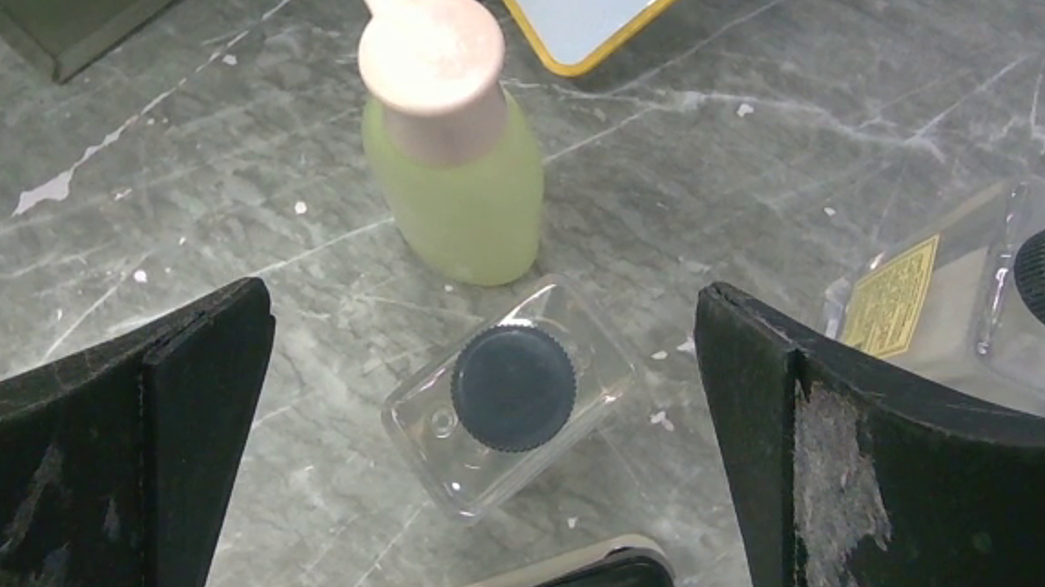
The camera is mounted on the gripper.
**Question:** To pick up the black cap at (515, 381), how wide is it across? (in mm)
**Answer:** 34 mm

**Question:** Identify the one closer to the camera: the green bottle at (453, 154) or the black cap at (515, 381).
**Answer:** The black cap

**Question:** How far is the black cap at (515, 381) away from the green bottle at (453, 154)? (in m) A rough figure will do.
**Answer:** 0.09 m

